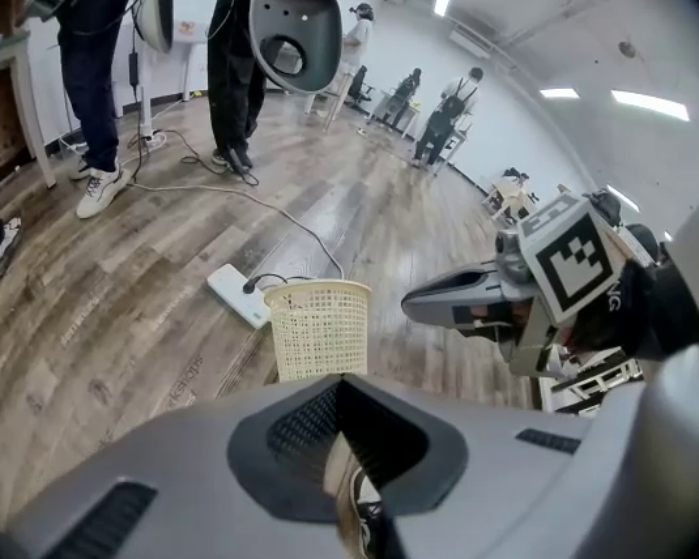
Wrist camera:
Input: Could you work out the distance between the point at <435, 267> and the white power strip at <242, 295>? In centimetres, please. A rough figure will do. Format: JSON
Output: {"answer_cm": 103}
Input: Can you tell if the white power strip at <242, 295> is more than 40 centimeters away from the camera? Format: JSON
Output: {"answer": true}
Input: By what amount is the point at <324, 118> deeper than the point at <162, 362>? In centimetres, please. A rough figure will do. Format: JSON
Output: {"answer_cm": 186}
